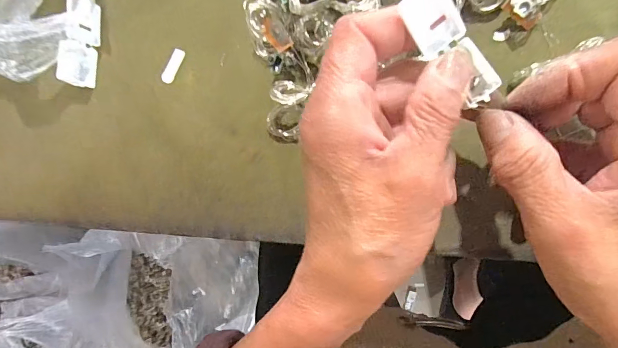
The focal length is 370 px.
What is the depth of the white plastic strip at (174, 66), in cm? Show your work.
Opposite edges: (181, 49), (164, 83)
Real size ≈ 2.4 cm
Size in the image = √((181 − 164)² + (83 − 49)²) = 38 px
Depth = focal length × real size ÷ size in the image = 370 × 2.4 ÷ 38 = 23.4 cm
